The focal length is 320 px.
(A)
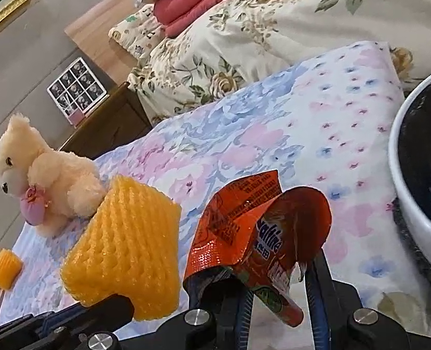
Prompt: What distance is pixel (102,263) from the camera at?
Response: 6.0 inches.

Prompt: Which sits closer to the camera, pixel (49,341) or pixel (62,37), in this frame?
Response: Pixel (49,341).

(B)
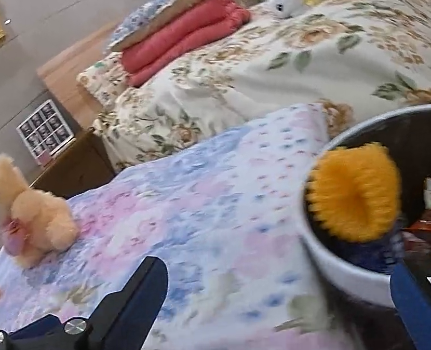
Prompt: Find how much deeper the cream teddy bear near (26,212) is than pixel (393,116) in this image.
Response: 8.5 inches.

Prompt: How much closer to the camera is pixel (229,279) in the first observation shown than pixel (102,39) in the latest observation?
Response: 65.0 inches.

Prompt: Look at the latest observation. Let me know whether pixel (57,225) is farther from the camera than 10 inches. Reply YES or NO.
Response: YES.

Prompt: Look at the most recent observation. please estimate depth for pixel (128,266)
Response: 14.4 inches.

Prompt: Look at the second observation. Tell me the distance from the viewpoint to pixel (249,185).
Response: 14.4 inches.

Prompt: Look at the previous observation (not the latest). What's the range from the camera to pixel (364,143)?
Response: 8.9 inches.

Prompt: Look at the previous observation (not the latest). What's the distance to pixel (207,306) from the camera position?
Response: 3.5 inches.

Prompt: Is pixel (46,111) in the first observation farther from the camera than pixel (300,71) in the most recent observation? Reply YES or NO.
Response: YES.

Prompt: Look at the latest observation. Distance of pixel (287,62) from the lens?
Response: 30.1 inches.

